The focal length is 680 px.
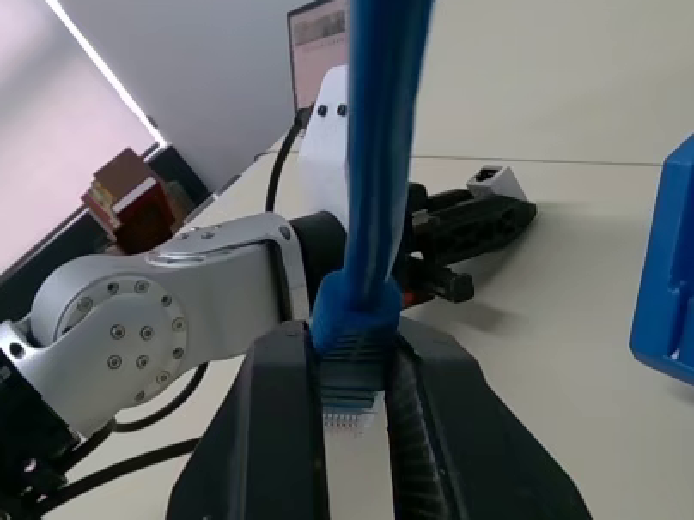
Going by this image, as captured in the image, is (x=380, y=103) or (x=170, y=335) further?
(x=170, y=335)

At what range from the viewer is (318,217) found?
316mm

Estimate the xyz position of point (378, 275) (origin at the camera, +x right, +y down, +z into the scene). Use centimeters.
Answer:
(0.4, 0.2, 8.1)

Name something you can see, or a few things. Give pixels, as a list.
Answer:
- blue cable [394, 72]

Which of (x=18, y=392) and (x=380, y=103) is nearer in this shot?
(x=380, y=103)

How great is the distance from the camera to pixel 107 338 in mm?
249

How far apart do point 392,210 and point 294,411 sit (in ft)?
0.078

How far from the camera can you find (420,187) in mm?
341

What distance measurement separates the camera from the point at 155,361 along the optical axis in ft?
0.862

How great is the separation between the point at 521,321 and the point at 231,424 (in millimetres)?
270

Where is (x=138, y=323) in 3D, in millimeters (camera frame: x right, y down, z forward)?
(-81, 25, 255)

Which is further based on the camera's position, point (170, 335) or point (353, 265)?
point (170, 335)

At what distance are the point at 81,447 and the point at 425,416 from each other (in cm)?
23.2

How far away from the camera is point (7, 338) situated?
0.802 ft

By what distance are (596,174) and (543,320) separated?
0.346 feet

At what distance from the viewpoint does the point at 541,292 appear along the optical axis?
33.0 centimetres

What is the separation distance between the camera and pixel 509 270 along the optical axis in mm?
357

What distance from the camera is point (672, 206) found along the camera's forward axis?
0.658 feet
